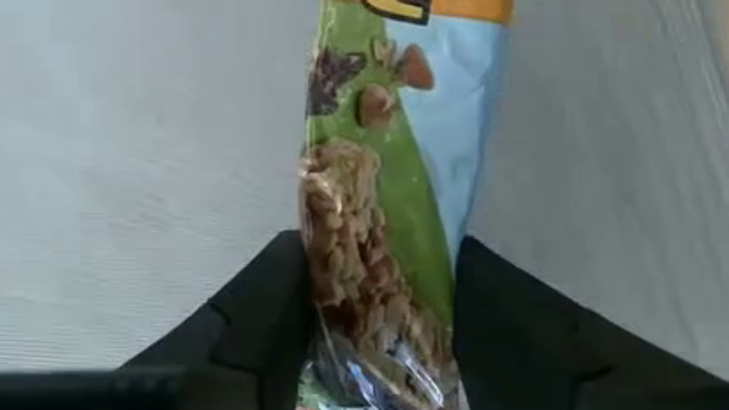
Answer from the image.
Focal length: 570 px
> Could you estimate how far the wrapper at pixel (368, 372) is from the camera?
~10.0 centimeters
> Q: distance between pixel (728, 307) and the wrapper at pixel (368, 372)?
~8.3 centimeters
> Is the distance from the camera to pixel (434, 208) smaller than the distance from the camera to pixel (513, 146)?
yes
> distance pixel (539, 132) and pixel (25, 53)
~12.8 centimeters
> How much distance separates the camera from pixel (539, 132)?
~12.9 centimeters
